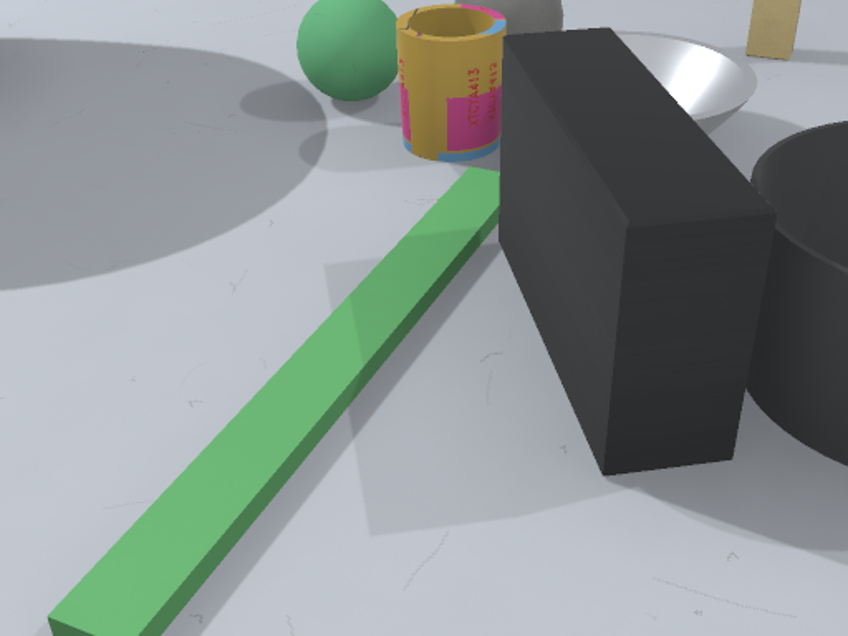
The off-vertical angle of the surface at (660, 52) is 36 degrees.
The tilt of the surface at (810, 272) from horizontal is 89 degrees.
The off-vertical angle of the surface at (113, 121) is 90 degrees.
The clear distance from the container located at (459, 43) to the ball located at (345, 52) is 1.7 cm.
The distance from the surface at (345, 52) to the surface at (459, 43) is 5.7 cm.
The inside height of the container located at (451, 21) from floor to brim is 3.8 cm.
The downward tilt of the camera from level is 34 degrees.
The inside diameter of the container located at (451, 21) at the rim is 2.9 cm.
